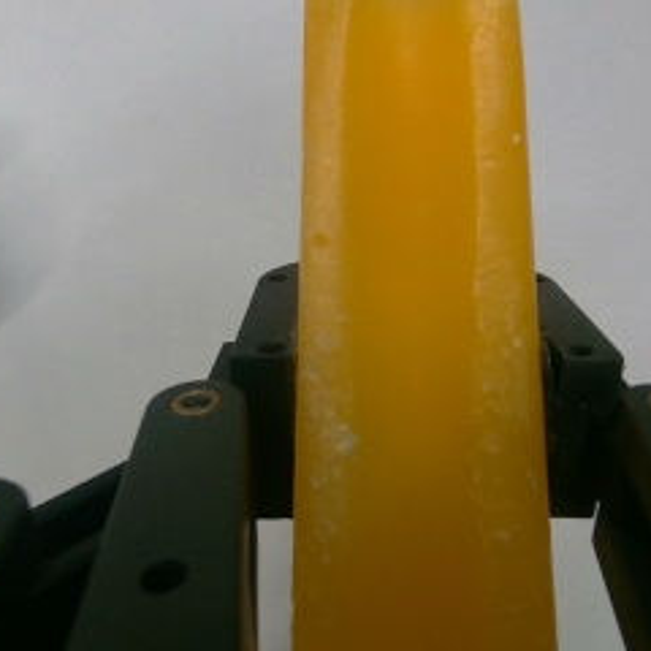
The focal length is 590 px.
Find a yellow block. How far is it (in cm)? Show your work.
Location: (421, 467)
Edges: (299, 325), (535, 325)
Span in the image = 535 - 299 = 236 px
True span: about 3.2 cm
Depth = focal length * true span / span in the image = 590 * 3.2 / 236 = 8.0 cm
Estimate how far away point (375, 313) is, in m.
0.078
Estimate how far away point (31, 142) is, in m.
0.226
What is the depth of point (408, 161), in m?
0.082
